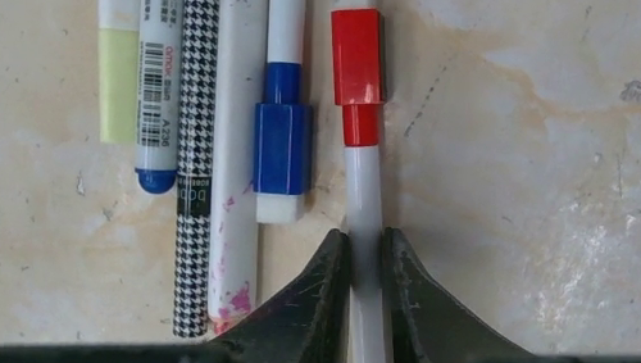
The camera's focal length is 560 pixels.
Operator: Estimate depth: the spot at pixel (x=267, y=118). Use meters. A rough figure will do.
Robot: about 0.14 m
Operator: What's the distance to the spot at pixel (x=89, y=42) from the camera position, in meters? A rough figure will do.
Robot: about 0.17 m
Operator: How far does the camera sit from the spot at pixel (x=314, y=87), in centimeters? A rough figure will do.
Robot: about 15 cm
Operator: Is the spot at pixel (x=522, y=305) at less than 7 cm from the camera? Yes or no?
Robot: no
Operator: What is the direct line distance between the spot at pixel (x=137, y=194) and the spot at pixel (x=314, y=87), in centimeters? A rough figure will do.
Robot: about 6 cm
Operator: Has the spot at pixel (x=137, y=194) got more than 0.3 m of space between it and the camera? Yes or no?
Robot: no
